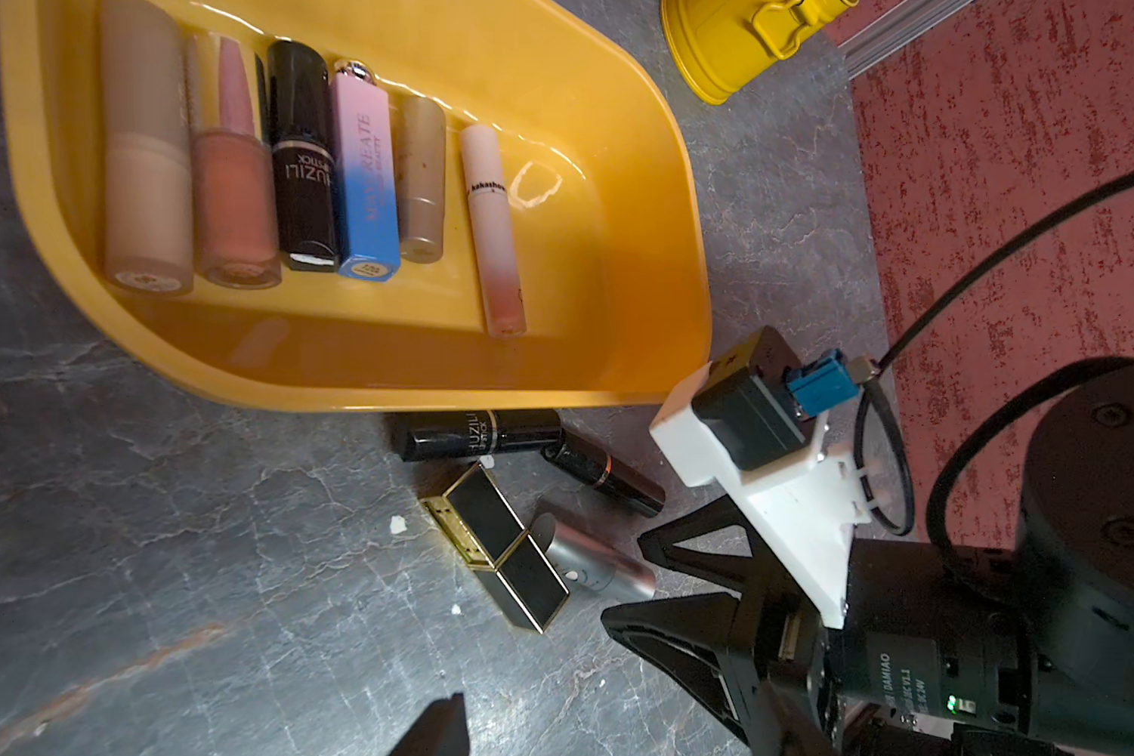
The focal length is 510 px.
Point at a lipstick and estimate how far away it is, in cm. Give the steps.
Location: (295, 65)
Opposite edges: (294, 41), (310, 270)
Size in the image = √((310 - 294)² + (270 - 41)²) = 230 px
Real size ≈ 7.9 cm
Distance from the camera = focal length × real size / size in the image = 510 × 7.9 / 230 = 17.5 cm
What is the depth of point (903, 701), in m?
0.176
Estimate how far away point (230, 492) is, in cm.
17.4
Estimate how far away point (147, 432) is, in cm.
16.2
